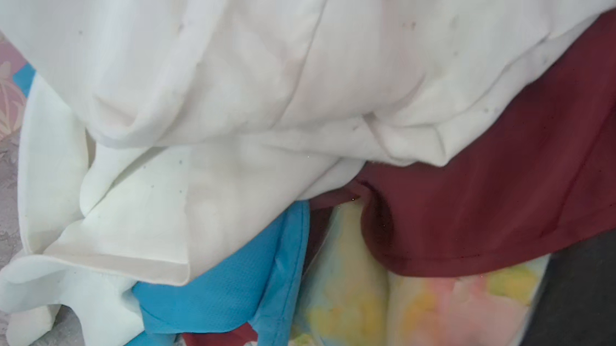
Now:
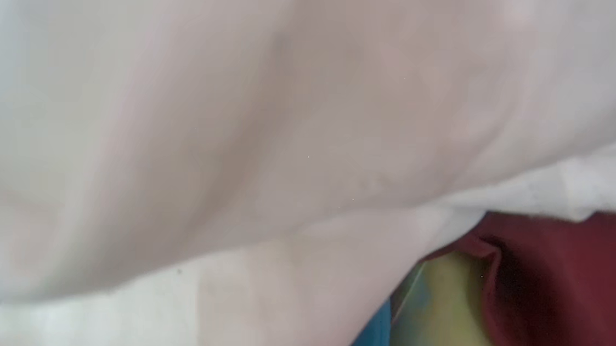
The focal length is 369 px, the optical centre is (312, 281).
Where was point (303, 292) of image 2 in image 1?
[242, 192]
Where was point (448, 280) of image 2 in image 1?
[351, 217]
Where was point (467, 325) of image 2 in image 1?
[357, 240]
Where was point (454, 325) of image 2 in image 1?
[351, 241]
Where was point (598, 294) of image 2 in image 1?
[410, 207]
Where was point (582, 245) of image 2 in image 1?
[403, 180]
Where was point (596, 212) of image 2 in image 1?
[411, 162]
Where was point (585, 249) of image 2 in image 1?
[404, 182]
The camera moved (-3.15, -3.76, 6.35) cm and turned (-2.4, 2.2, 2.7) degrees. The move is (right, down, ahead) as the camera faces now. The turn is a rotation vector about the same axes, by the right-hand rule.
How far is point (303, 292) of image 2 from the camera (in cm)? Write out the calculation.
Match in image 1: (242, 192)
Lens distortion: small
Corrected for the turn = (242, 192) rotated by (2.4, -2.2, -2.7) degrees = (222, 178)
Shift in y = 178 − 292 = -114 px
Pixels from centre = 178 − 281 = -103 px
Depth = (focal length × move down − pixels from centre × move ahead) ÷ shift = (369 × (-3.76) − (-103) × 6.35) ÷ (-114) = (-1387.44 − (-654.05)) ÷ (-114) = -733.39 ÷ (-114) = 6.4 cm
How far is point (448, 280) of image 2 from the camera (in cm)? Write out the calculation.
Match in image 1: (351, 217)
Lens distortion: small
Corrected for the turn = (351, 217) rotated by (2.4, -2.2, -2.7) degrees = (334, 200)
Shift in x = 334 − 448 = -114 px
Pixels from centre = 334 − 312 = 22 px
Depth = (focal length × move right − pixels from centre × move ahead) ÷ shift = (369 × (-3.15) − 22 × 6.35) ÷ (-114) = (-1162.35 − 139.7) ÷ (-114) = -1302.05 ÷ (-114) = 11.4 cm
